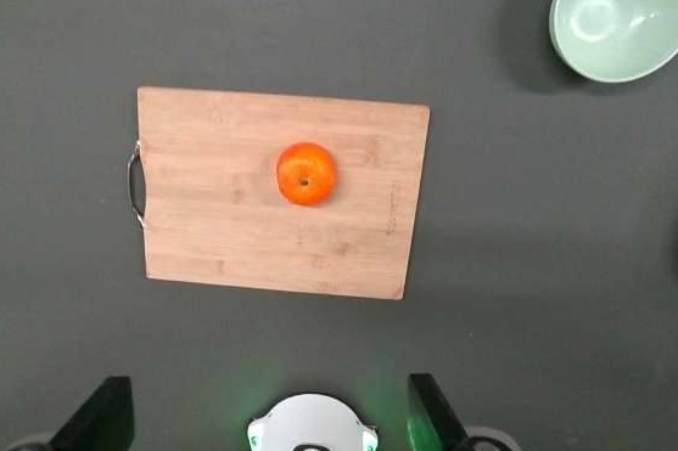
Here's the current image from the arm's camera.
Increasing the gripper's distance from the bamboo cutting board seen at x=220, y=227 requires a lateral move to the right.
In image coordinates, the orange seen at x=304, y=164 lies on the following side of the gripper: right.
